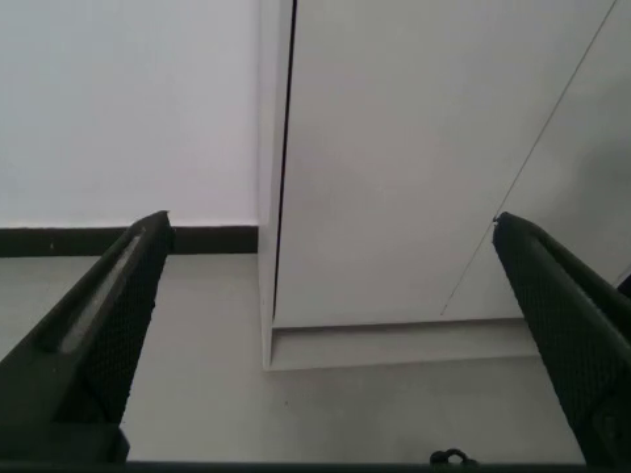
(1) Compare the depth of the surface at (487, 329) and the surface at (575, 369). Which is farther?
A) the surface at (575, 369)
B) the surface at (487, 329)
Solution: B) the surface at (487, 329)
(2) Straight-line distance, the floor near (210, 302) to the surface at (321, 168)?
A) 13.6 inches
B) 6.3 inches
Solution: A) 13.6 inches
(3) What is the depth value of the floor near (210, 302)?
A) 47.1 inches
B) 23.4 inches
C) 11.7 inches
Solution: B) 23.4 inches
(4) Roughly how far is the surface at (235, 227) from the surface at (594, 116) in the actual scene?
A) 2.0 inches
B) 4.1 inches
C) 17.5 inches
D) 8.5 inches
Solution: C) 17.5 inches
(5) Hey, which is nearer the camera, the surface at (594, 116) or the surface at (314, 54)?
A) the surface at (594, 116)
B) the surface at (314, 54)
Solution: B) the surface at (314, 54)
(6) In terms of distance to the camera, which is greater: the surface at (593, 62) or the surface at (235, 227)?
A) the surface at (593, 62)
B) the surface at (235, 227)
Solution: B) the surface at (235, 227)
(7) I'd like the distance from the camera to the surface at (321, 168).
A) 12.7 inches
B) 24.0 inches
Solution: A) 12.7 inches
